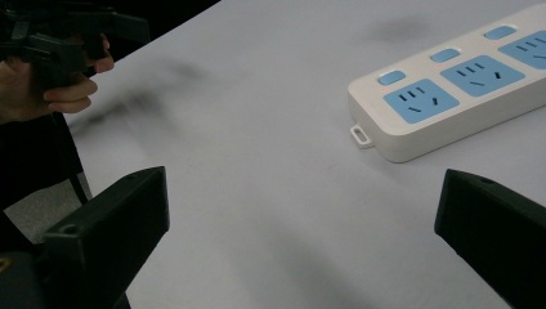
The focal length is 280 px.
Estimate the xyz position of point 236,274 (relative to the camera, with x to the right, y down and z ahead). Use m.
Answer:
(-0.023, 0.075, 0.174)

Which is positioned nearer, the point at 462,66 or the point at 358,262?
the point at 358,262

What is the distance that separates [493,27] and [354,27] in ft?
0.480

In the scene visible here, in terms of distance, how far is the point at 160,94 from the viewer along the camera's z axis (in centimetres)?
37.2

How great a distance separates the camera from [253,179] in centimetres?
22.1

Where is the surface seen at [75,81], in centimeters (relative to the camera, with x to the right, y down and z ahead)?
(-22.2, -8.2, 31.3)

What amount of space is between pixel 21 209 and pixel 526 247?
6.760ft

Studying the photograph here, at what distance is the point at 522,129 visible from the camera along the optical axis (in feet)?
0.580

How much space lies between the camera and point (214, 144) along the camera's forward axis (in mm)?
265

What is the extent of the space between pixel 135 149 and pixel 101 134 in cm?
8.6

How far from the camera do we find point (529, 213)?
64mm

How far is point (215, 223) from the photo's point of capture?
205 millimetres

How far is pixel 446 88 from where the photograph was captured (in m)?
0.181

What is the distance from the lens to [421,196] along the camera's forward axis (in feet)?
0.555

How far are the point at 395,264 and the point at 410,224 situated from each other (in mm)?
25

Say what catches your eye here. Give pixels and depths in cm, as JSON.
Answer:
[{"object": "power strip", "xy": [450, 88], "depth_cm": 17.9}]

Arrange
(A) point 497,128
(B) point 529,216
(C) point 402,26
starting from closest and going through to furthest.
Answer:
(B) point 529,216 < (A) point 497,128 < (C) point 402,26

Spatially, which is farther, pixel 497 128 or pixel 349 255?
pixel 497 128
